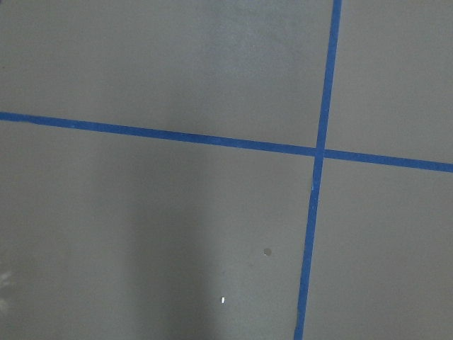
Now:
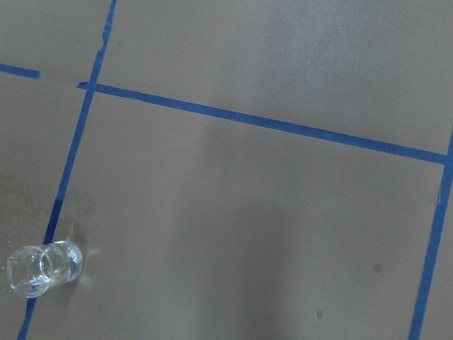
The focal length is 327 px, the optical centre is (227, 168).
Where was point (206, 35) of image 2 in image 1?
[91, 53]
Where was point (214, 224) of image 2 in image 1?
[120, 234]
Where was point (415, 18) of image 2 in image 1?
[280, 27]
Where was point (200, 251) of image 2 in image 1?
[110, 261]
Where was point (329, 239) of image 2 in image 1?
[225, 233]
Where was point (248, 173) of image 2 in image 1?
[146, 183]
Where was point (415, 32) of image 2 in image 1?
[282, 40]
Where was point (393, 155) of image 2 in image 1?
[272, 153]
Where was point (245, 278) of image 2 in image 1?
[155, 278]
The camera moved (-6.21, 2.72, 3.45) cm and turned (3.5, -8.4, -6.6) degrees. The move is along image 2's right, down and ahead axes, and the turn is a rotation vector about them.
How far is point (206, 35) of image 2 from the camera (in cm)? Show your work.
Match in image 1: (91, 53)
Lens distortion: small
Corrected for the turn = (91, 53) rotated by (-3.5, 8.4, 6.6) degrees = (158, 68)
Shift in x = 158 - 206 = -48 px
Pixels from centre = 158 - 227 = -69 px
Depth = (focal length * move right - pixels from centre * move ahead) / shift = (327 * (-6.21) - (-69) * 3.45) / (-48) = (-2030.67 - (-238.05)) / (-48) = -1792.62 / (-48) = 37.3 cm
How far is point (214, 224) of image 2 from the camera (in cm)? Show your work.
Match in image 1: (120, 234)
Lens distortion: small
Corrected for the turn = (120, 234) rotated by (-3.5, 8.4, 6.6) degrees = (162, 242)
Shift in x = 162 - 214 = -52 px
Pixels from centre = 162 - 227 = -65 px
Depth = (focal length * move right - pixels from centre * move ahead) / shift = (327 * (-6.21) - (-65) * 3.45) / (-52) = (-2030.67 - (-224.25)) / (-52) = -1806.42 / (-52) = 34.7 cm
